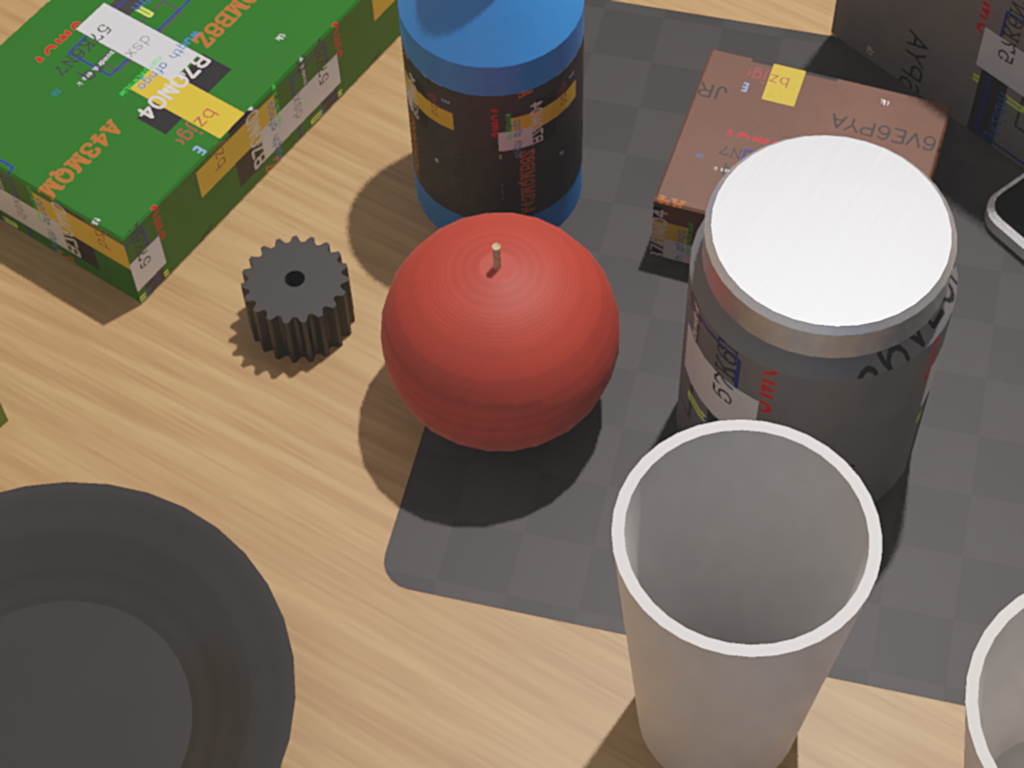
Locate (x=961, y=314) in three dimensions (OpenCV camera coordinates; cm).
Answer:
(15.2, -2.3, 67.0)

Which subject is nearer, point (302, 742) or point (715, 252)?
point (715, 252)

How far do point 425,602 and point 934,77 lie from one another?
269 mm

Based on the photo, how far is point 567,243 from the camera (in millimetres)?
613

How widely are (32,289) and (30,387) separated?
4.1 centimetres

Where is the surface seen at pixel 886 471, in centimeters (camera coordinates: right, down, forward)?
(11.5, 2.7, 61.0)

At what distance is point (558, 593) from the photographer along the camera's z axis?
2.019 ft

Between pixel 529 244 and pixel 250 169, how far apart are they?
13.9 centimetres

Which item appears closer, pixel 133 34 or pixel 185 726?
pixel 185 726

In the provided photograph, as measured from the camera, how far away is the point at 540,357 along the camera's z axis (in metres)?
0.593

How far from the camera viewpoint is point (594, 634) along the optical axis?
60.8 centimetres

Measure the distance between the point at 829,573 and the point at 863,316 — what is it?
70mm

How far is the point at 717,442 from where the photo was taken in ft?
1.703

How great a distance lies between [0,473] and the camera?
0.644 metres

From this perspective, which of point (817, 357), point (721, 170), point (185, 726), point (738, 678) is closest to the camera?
point (738, 678)

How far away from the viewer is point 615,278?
0.681 meters

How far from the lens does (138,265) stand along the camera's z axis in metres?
0.665
